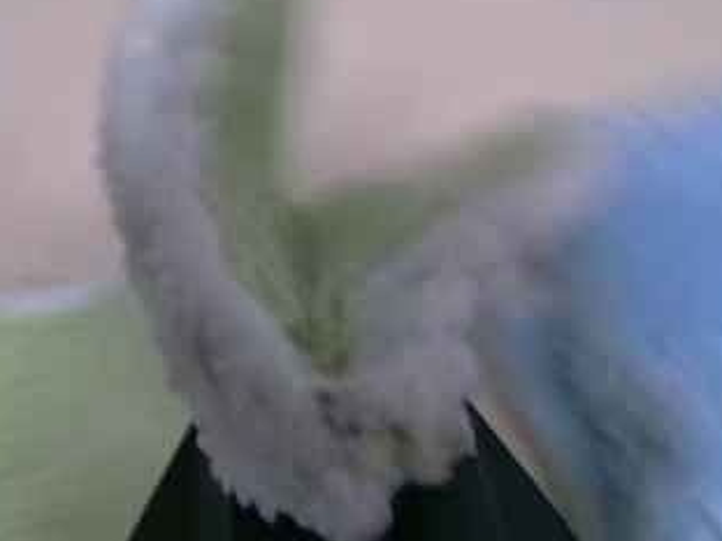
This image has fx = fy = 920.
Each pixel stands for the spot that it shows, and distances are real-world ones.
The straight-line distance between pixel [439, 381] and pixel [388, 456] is 0.7 centimeters.
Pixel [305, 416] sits 6.6 centimeters from the camera.
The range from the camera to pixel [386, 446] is 6.7 centimeters.
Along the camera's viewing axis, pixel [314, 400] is 6.7 centimeters out.
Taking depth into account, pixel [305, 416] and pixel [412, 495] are 0.9 centimeters apart.
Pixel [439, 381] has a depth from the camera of 7.0 centimeters.
